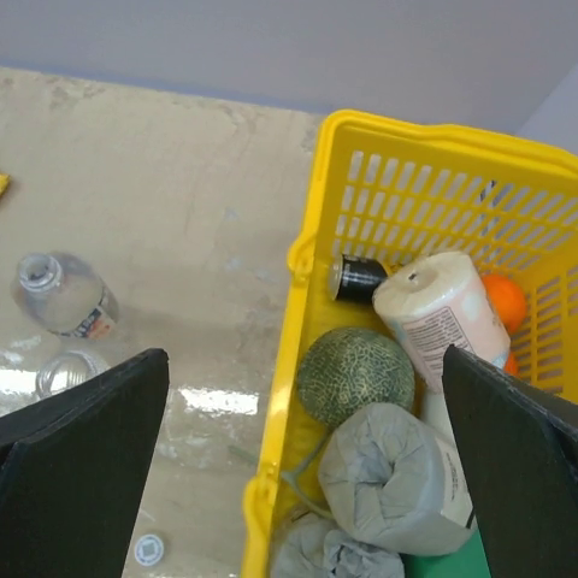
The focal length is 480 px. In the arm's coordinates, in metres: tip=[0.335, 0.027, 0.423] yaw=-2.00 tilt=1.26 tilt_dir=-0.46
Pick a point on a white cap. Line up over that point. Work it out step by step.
White cap: pixel (149, 547)
Where the gripper would land: (275, 422)
Error right in the image ≈ -0.112 m
Error up in the image ≈ -0.099 m
Image right, in the arm's axes = (cos(yaw), sin(yaw)) = (cos(-2.00), sin(-2.00)) = (-0.416, -0.909)
Image up, in the arm's axes = (-sin(yaw), cos(yaw)) = (0.909, -0.416)
Move = error right × image right + error up × image up = -0.112 × (-0.416, -0.909) + (-0.099) × (0.909, -0.416) = (-0.043, 0.143) m
Target = tip + move = (0.335, 0.027) + (-0.043, 0.143) = (0.292, 0.170) m
Distance to move = √((-0.043)² + 0.143²) = 0.149 m
Lined up already (within 0.02 m)? 0.149 ≥ 0.02, so no
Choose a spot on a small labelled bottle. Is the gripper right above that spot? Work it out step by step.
Small labelled bottle: pixel (59, 289)
Where the gripper would land: (275, 422)
Error right in the image ≈ -0.174 m
Error up in the image ≈ 0.107 m
Image right, in the arm's axes = (cos(yaw), sin(yaw)) = (cos(-2.00), sin(-2.00)) = (-0.416, -0.909)
Image up, in the arm's axes = (-sin(yaw), cos(yaw)) = (0.909, -0.416)
Move = error right × image right + error up × image up = -0.174 × (-0.416, -0.909) + 0.107 × (0.909, -0.416) = (0.170, 0.114) m
Target = tip + move = (0.335, 0.027) + (0.170, 0.114) = (0.505, 0.141) m
Distance to move = √(0.170² + 0.114²) = 0.205 m
Lined up (within 0.02 m)? 0.205 ≥ 0.02, so no
